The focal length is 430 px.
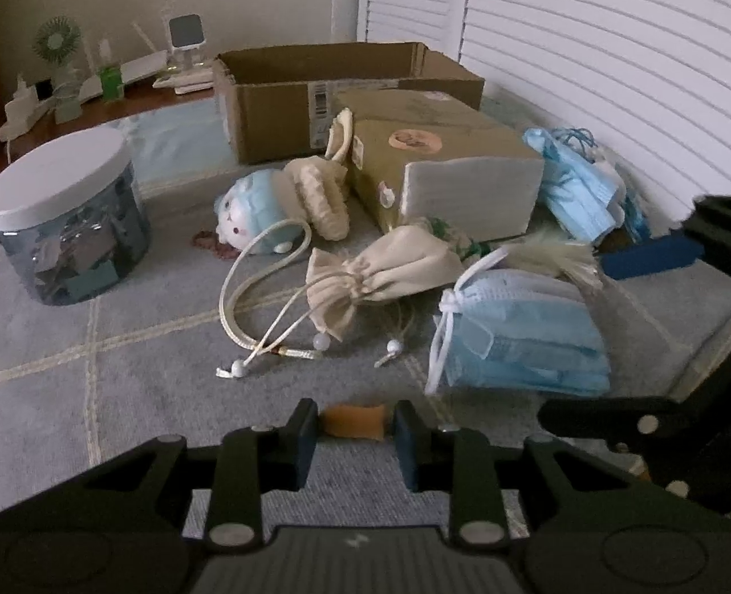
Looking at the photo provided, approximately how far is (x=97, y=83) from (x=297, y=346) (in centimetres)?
88.0

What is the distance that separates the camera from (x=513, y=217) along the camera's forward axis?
252 millimetres

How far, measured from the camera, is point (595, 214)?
0.784ft

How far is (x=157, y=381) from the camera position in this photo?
0.572ft

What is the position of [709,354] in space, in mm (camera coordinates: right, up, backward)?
(211, -33, -195)

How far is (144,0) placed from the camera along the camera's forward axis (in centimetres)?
67.7

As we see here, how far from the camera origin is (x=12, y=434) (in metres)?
0.14

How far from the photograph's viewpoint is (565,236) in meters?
0.26

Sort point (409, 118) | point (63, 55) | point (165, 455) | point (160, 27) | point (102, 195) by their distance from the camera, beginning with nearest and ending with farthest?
point (165, 455)
point (102, 195)
point (409, 118)
point (63, 55)
point (160, 27)

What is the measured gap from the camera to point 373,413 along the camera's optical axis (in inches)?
6.10

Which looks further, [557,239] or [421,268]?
[557,239]

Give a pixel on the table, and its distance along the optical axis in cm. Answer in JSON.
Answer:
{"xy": [48, 382], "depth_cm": 16.6}

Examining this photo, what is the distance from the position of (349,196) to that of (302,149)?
0.08 meters

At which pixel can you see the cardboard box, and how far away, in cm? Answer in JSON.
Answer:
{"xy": [271, 114], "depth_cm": 29.5}

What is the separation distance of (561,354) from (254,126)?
262 millimetres

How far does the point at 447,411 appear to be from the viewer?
0.565ft

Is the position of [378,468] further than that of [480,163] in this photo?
No

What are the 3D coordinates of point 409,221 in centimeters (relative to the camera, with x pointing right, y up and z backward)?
(2.3, 4.0, -22.5)

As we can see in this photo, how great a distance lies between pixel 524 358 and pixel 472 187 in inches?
4.20
